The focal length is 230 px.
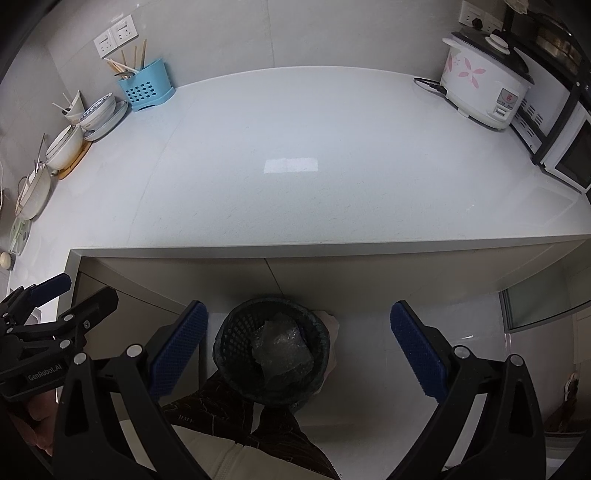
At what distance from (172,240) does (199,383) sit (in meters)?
0.927

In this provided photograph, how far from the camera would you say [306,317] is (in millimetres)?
541

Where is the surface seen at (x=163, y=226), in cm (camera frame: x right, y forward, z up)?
(-19.7, 28.4, 2.1)

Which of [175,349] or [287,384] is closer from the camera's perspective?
[175,349]

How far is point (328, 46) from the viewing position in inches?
17.40

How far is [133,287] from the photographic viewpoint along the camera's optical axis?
519 mm

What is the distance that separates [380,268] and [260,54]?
24.25 inches

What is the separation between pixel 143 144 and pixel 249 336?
62.4cm

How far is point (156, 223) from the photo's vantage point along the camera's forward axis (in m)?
0.287

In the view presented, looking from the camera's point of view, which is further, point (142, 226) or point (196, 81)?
point (196, 81)

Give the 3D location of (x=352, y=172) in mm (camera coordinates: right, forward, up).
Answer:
(73, 307, 96)

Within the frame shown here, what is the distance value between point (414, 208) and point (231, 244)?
242 mm

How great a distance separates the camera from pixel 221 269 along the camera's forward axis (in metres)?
0.401

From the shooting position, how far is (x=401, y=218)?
0.892ft

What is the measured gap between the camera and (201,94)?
464mm

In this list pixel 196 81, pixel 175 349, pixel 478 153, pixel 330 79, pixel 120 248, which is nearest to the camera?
pixel 175 349

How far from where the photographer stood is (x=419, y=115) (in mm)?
383

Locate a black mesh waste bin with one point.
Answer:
[236, 332]
